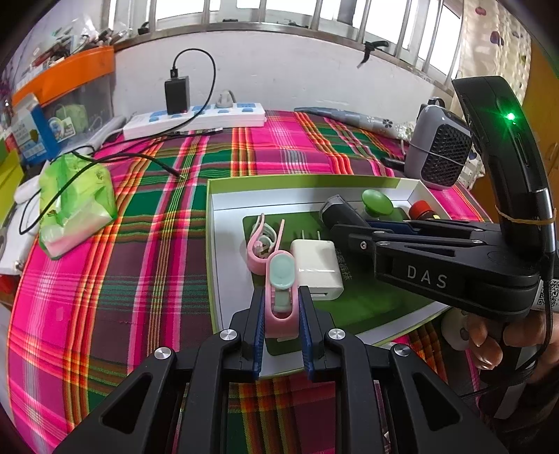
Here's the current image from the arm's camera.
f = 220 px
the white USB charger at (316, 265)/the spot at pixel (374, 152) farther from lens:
the spot at pixel (374, 152)
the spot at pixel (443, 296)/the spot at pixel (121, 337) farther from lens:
the spot at pixel (121, 337)
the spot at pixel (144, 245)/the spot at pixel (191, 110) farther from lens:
the spot at pixel (191, 110)
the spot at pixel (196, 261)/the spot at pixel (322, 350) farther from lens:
the spot at pixel (196, 261)
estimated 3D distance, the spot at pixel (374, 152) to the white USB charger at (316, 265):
292 mm
